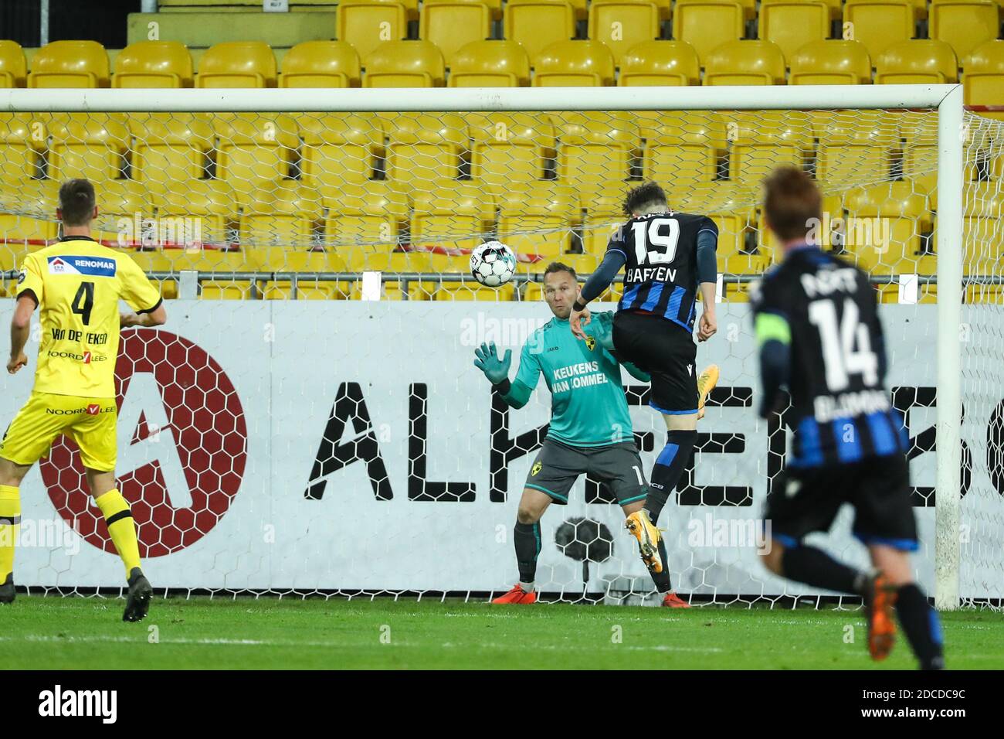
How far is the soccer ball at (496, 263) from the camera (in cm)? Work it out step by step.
Endpoints: (469, 263), (517, 263)
Physical span ≈ 26.9 cm
Span in the image = 517 - 469 = 48 px
Focal length ≈ 2470 px
Depth = focal length * physical span / span in the image = 2470 * 26.9 / 48 = 1384.2 cm
